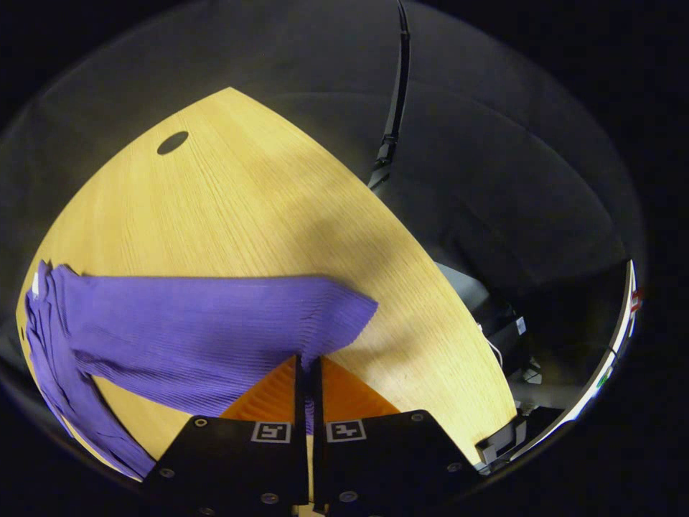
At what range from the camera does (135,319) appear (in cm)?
13.8

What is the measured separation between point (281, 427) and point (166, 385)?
14.0cm

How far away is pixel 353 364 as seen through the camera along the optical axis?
14.5 cm

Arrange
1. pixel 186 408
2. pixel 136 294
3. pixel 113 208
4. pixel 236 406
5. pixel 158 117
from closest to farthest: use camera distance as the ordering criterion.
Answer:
pixel 236 406 < pixel 186 408 < pixel 136 294 < pixel 113 208 < pixel 158 117

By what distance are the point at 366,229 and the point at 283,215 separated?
0.221 ft

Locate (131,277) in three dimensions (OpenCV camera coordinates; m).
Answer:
(-0.205, 0.020, 0.153)

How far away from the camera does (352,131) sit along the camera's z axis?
20.01 inches

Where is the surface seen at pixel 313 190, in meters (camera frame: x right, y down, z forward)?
(-0.025, -0.066, 0.189)

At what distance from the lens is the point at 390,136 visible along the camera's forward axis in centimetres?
56.8

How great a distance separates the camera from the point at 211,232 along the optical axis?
6.83 inches

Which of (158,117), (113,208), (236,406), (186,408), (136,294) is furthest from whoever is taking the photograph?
(158,117)

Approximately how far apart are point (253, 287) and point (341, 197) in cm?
10.8

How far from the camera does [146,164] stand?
212 millimetres

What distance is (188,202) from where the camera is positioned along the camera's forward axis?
186mm

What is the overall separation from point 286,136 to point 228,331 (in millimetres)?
227

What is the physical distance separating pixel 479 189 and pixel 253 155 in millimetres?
544

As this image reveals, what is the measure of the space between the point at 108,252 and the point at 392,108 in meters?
0.661

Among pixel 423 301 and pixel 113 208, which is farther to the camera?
pixel 113 208

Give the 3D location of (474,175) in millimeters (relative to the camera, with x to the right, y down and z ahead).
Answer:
(345, -236, 488)

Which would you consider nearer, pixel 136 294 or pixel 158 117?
pixel 136 294

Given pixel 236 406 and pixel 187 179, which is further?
pixel 187 179

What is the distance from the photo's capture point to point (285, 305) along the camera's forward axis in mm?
152

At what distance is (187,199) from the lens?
187 millimetres
